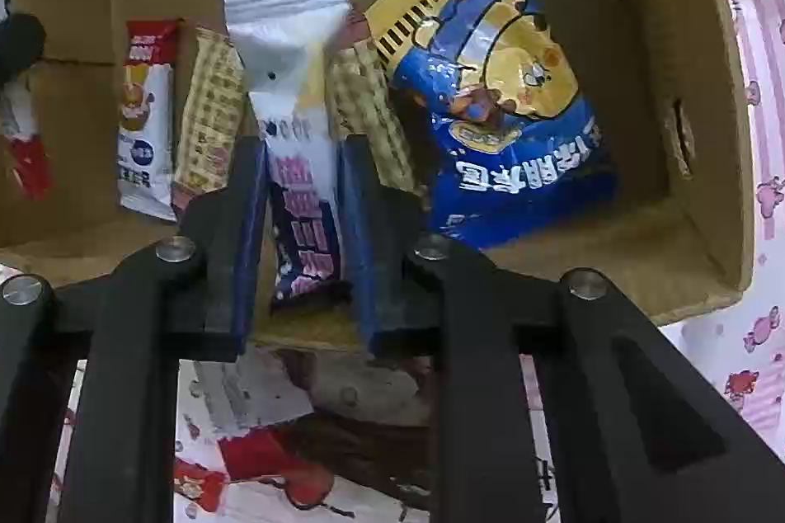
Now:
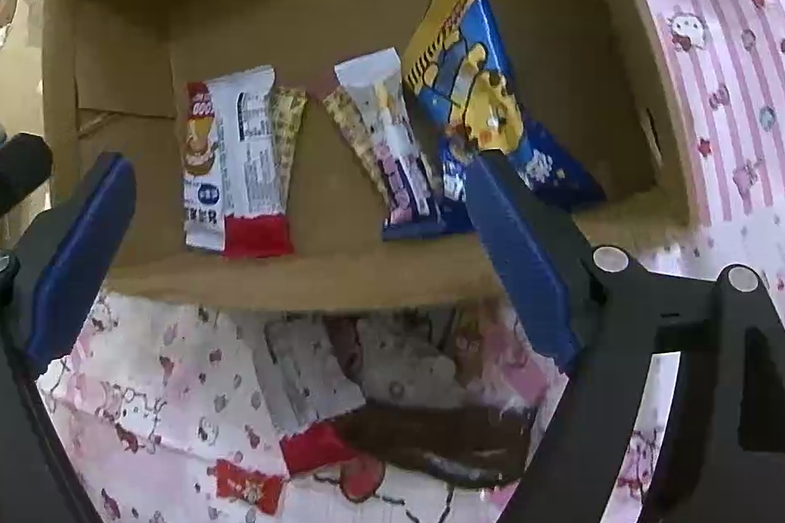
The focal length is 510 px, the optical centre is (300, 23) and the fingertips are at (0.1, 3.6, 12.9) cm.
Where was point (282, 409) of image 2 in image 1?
[222, 409]
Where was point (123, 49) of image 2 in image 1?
out of view
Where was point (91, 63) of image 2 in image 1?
[17, 0]
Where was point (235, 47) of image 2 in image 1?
out of view
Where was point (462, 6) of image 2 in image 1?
out of view
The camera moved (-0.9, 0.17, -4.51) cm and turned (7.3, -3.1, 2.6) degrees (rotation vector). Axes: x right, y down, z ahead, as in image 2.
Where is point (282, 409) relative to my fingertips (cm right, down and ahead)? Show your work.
In image 1: (222, 409)
Lens distortion: large, but it mostly cancels out here
Without the rotation = (222, 409) rotated by (-7.3, 3.1, -2.6) degrees = (264, 523)
Shift in y = 523 - 409 = 114 px
Pixels from centre = 523 - 23 = 500 px
Depth = (focal length * move down - pixels from centre * move ahead) / shift = (510 * 0.17 - 500 * (-4.51)) / 114 = (86.7 - (-2255)) / 114 = 2341.7 / 114 = 20.5 cm
Right of the camera: about -0.9 cm
Down from the camera: about 19.7 cm
From the fingertips = (right, down, depth) - fingertips = (-0.9, 19.7, 20.5) - (0.1, 3.6, 12.9) = (-1.0, 16.1, 7.6) cm
Between the fingers? no
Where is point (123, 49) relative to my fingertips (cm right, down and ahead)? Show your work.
In image 1: out of view, so can't triangulate
Estimated depth: about 31.7 cm
Right of the camera: about -11.5 cm
Down from the camera: about 1.7 cm
From the fingertips = (right, down, depth) - fingertips = (-11.5, 1.7, 31.7) - (0.1, 3.6, 12.9) = (-11.6, -1.9, 18.8) cm
Between the fingers? no
